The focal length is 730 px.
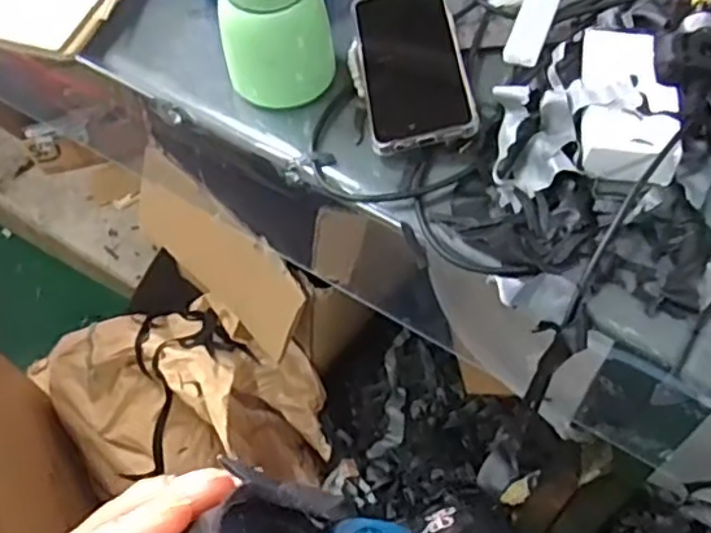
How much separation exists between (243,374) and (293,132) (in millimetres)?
568

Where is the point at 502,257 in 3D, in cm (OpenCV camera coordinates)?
(9.9, -0.6, 48.4)

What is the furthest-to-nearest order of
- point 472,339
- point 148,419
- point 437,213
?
1. point 148,419
2. point 472,339
3. point 437,213

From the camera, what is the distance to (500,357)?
97.7 cm

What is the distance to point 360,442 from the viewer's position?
110.2 centimetres

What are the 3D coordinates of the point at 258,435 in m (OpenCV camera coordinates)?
(-0.142, 0.251, 1.086)

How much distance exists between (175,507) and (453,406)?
0.894 meters

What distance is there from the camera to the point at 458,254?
502mm

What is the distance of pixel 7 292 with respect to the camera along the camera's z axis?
1621 millimetres

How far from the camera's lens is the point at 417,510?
105.4 centimetres

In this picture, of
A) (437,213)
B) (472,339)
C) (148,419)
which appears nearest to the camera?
(437,213)

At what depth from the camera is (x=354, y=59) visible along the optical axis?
587 millimetres

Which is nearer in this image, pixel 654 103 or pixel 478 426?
pixel 654 103

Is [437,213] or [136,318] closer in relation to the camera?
[437,213]

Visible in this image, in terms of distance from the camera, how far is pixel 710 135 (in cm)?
51.8

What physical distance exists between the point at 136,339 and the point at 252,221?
0.266m

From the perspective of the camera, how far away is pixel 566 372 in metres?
0.955

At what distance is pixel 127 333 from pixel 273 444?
26.6cm

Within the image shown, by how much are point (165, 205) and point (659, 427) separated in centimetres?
70.7

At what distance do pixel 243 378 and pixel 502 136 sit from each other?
2.234ft

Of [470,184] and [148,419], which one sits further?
[148,419]

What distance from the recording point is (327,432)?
1087 mm

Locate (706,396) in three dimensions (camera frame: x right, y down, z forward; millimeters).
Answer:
(221, 82, 448)
